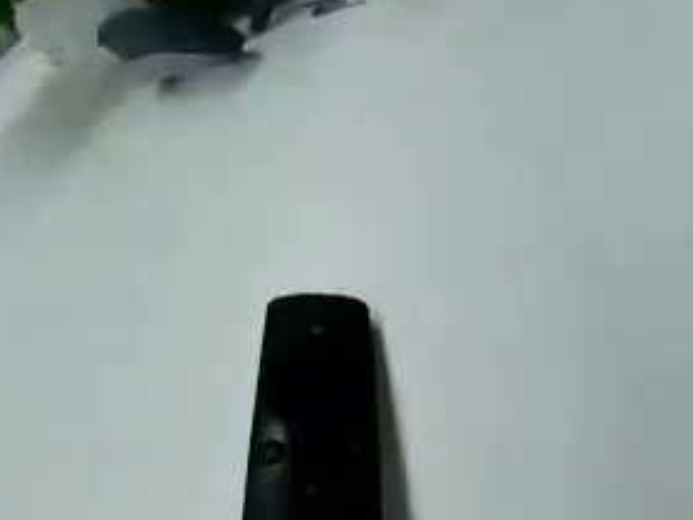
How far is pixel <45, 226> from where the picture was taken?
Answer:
approximately 12.5 in
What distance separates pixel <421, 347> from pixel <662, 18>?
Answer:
approximately 14.3 in
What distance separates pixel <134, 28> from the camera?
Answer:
approximately 13.5 in
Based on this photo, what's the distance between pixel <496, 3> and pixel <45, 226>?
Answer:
approximately 14.9 in
